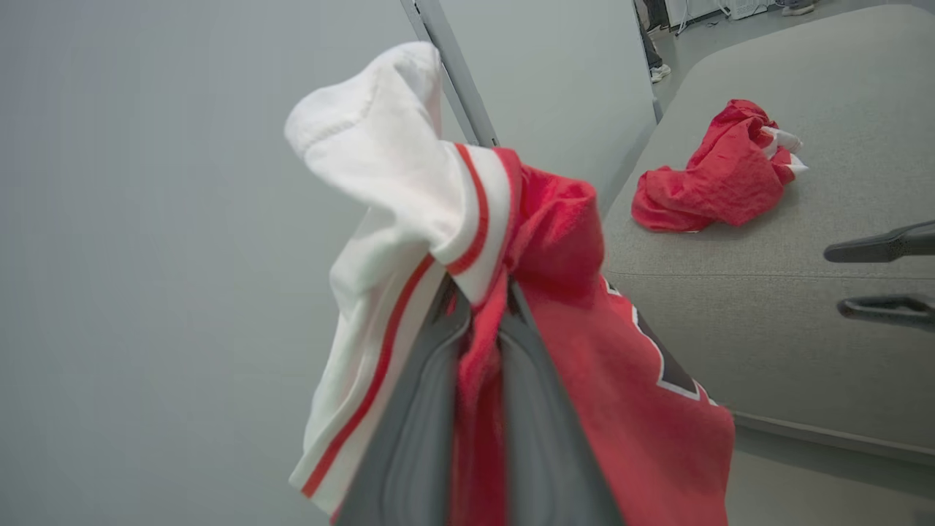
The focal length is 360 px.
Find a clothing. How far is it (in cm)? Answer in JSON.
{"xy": [725, 188], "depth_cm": 39.9}
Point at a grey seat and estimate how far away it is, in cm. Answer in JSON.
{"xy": [735, 289], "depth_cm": 40.2}
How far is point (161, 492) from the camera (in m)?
0.360
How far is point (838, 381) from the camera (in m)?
0.359
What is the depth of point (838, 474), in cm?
45.0
